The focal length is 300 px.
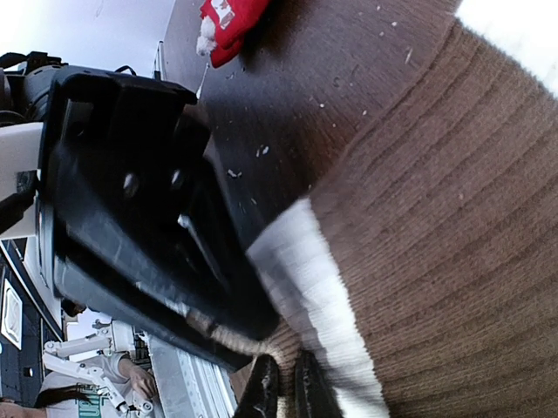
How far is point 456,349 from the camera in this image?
5.2 cm

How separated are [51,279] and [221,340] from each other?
0.077 metres

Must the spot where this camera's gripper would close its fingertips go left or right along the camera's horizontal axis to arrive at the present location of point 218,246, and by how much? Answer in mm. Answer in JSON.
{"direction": "left", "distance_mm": 25}

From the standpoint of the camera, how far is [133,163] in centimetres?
9.3

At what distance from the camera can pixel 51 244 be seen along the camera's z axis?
0.284 ft

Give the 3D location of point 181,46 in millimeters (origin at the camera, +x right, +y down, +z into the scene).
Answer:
(-119, -188, 298)

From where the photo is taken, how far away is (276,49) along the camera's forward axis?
117 mm

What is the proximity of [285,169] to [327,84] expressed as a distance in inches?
1.41

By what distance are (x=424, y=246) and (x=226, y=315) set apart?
55 millimetres

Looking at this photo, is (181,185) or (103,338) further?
(103,338)

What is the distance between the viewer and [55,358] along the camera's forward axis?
738 millimetres

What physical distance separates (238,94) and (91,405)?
1073 millimetres

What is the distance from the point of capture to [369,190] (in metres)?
0.076

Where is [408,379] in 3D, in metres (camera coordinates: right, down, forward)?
(0.032, 0.044, 0.062)

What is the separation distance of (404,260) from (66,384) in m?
1.149

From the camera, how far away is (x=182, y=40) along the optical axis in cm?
29.8

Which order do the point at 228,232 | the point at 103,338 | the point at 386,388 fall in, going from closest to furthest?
the point at 386,388, the point at 228,232, the point at 103,338

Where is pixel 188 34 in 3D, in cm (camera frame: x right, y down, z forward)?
(-10.3, -18.8, 27.4)

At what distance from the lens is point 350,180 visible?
0.270 feet

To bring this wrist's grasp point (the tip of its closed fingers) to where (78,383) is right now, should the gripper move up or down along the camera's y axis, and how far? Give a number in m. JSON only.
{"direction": "down", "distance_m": 0.547}

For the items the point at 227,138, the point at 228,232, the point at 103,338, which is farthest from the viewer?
the point at 103,338

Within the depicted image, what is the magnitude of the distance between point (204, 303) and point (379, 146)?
0.209 feet

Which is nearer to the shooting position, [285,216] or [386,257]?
[386,257]

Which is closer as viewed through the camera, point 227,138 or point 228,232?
point 228,232

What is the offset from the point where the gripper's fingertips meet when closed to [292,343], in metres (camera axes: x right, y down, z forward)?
(0.002, -0.006, 0.005)

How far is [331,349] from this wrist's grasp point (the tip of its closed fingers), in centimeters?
1.8

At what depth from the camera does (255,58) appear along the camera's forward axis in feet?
0.437
